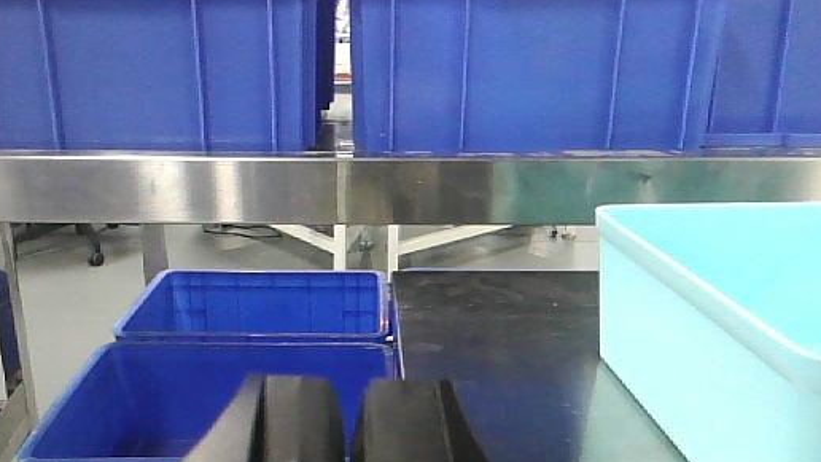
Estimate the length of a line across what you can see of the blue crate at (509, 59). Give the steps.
Physical size ~ 32.0 cm
Endpoints: (353, 63), (716, 56)
Size in the image = sqrt((716 - 353)**2 + (63 - 56)**2) = 363 px
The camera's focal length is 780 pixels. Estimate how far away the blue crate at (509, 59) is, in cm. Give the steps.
Depth = focal length * physical size / size in the image = 780 * 32.0 / 363 = 68.8 cm
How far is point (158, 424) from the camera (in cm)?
118.5
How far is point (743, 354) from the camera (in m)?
0.335
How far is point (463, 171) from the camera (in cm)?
67.5
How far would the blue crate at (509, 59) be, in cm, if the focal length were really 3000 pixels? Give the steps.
Depth = focal length * physical size / size in the image = 3000 * 32.0 / 363 = 264.5 cm
